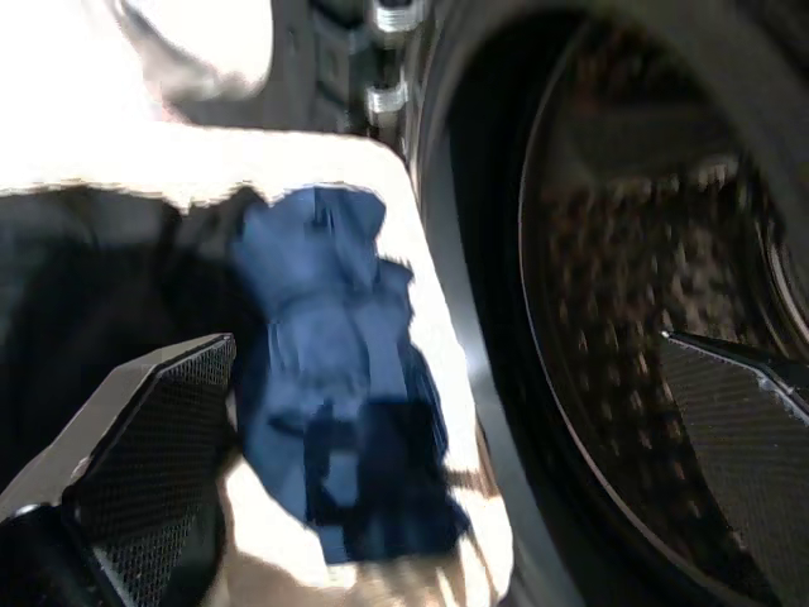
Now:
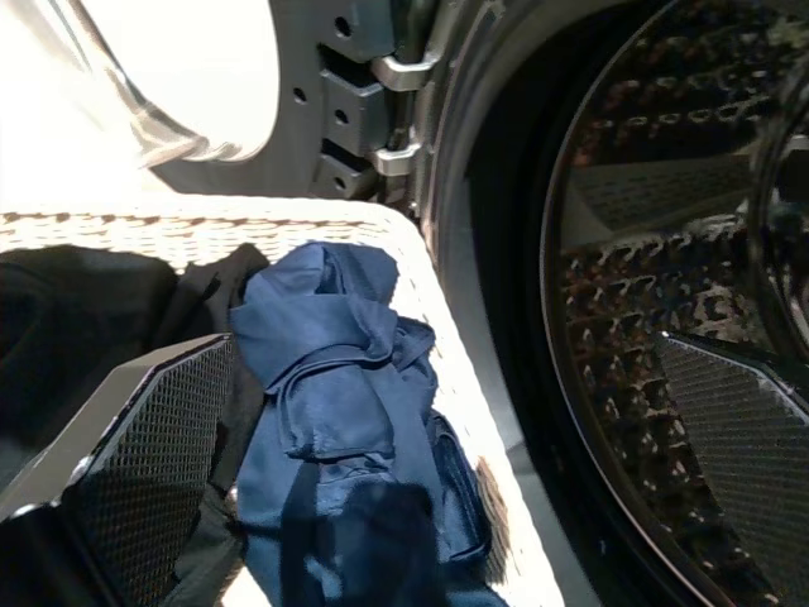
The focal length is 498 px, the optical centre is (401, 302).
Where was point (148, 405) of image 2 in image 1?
on the gripper
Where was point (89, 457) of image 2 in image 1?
on the gripper
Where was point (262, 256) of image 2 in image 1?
[259, 197]
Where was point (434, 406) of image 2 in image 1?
[411, 341]
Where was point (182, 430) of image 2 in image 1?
on the gripper
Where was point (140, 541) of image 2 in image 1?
on the gripper
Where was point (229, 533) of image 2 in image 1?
[230, 438]
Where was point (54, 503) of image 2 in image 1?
on the gripper
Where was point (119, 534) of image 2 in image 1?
on the gripper
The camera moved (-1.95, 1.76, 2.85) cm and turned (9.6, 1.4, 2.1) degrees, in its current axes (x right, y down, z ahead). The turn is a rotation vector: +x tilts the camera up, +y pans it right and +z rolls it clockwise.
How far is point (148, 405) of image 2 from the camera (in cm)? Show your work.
Same point in image 1: it moves with the camera, so can't triangulate
Depth ≈ 7.3 cm
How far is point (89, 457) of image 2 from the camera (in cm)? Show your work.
Same point in image 1: it moves with the camera, so can't triangulate
Depth ≈ 6.1 cm
